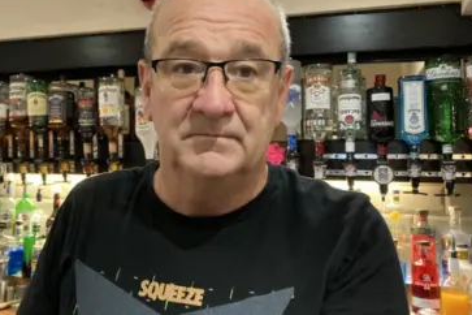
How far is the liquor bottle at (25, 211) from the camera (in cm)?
284.7
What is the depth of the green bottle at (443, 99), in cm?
206.8
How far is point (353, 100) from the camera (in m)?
2.14
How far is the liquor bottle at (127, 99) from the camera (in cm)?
256.1
